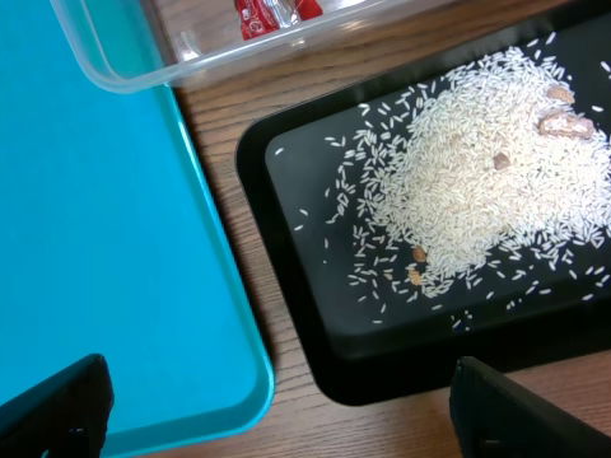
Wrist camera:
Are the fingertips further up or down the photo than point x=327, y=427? up
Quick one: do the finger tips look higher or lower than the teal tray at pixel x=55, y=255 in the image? lower
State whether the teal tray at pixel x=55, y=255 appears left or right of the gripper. left
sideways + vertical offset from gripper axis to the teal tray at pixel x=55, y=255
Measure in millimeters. left 169 millimeters; down 76 millimeters
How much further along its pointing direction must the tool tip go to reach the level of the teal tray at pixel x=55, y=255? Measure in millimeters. 198 millimeters
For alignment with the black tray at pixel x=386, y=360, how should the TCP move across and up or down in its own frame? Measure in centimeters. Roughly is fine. right 7 centimeters; down 13 centimeters
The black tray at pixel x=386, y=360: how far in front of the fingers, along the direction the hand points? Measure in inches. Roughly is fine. 6 inches
